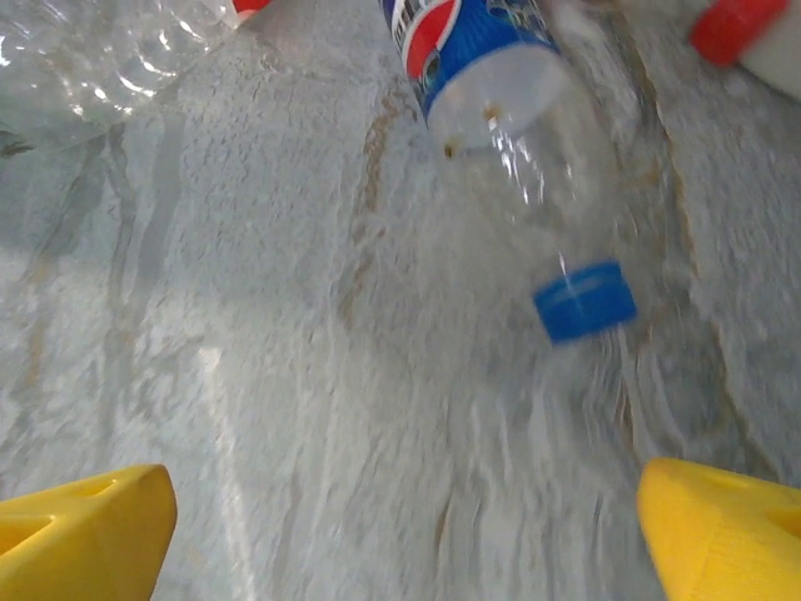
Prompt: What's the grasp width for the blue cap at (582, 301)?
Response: about 0.8 in

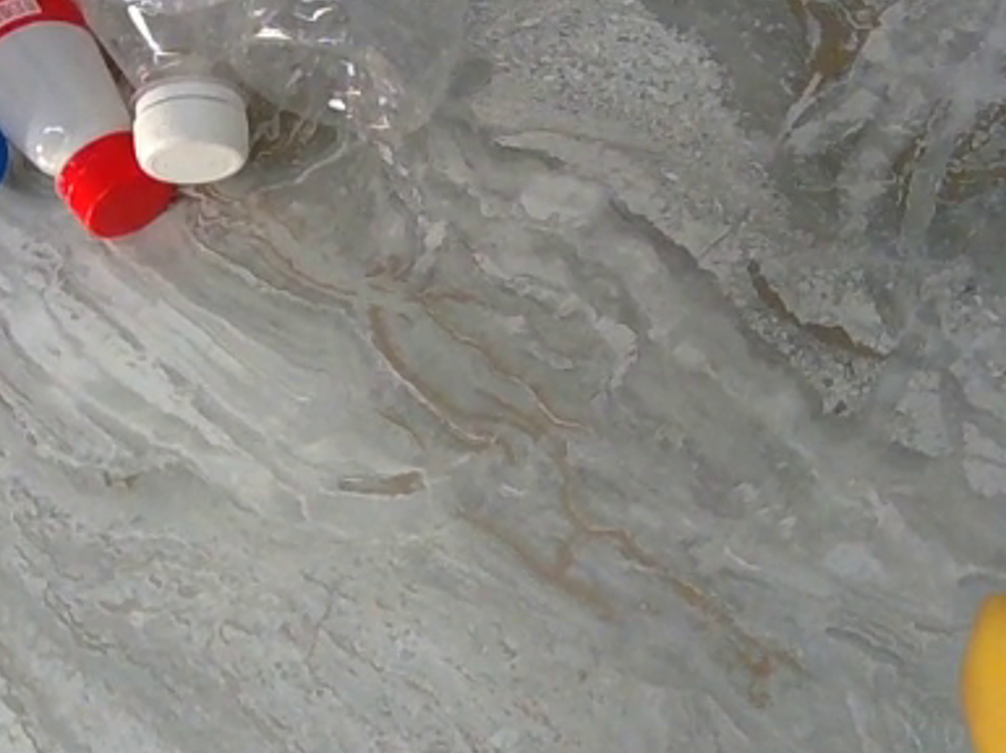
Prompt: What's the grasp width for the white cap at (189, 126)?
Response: about 1.2 in

